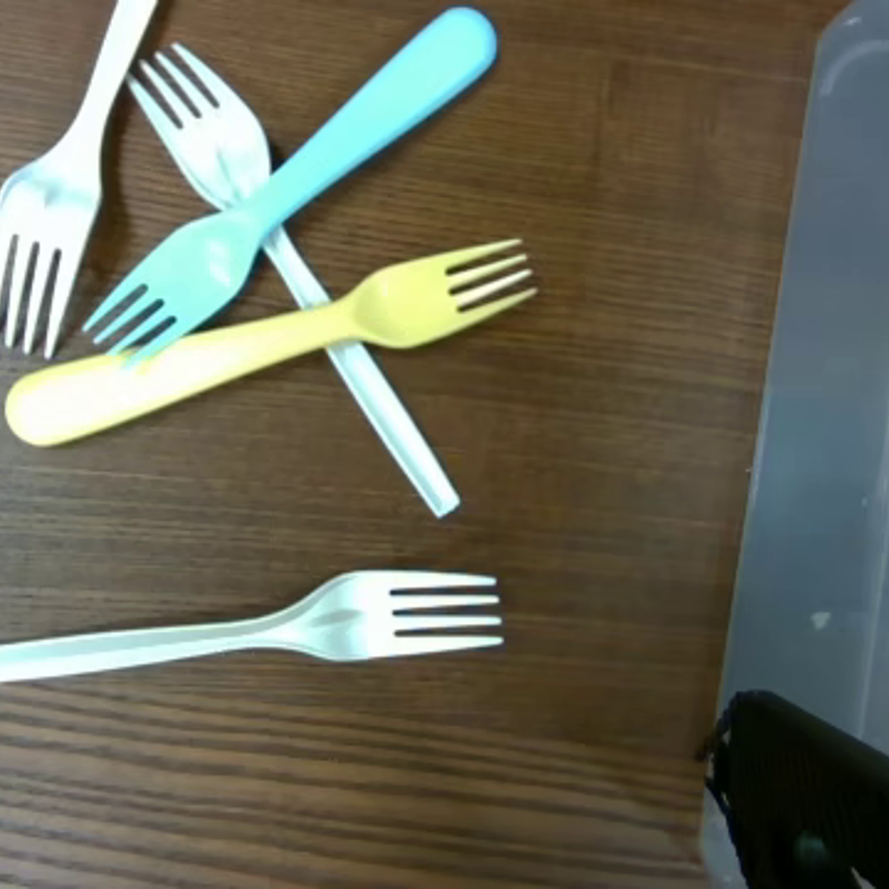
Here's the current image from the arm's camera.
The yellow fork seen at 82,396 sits 17 cm from the gripper's fingertips.
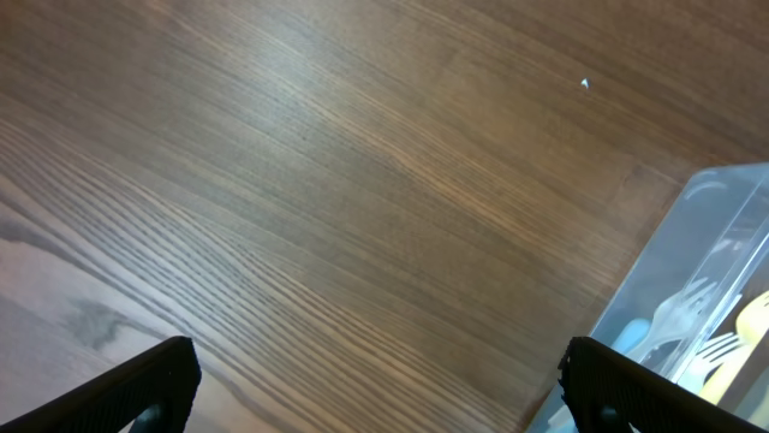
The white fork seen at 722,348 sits 35 cm from the gripper's fingertips.
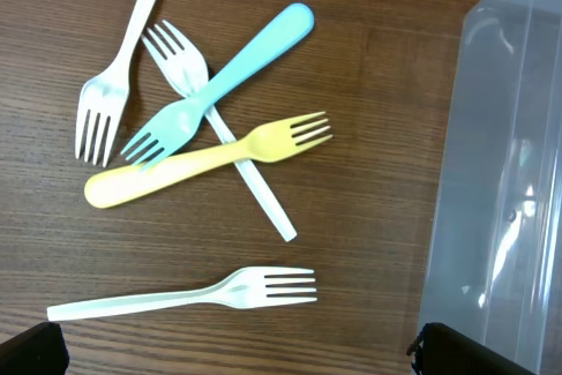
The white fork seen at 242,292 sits 15 cm from the gripper's fingertips.
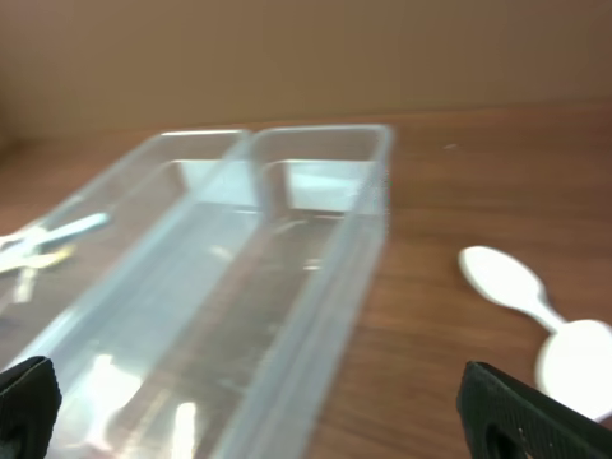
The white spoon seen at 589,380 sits 24 cm from the gripper's fingertips.
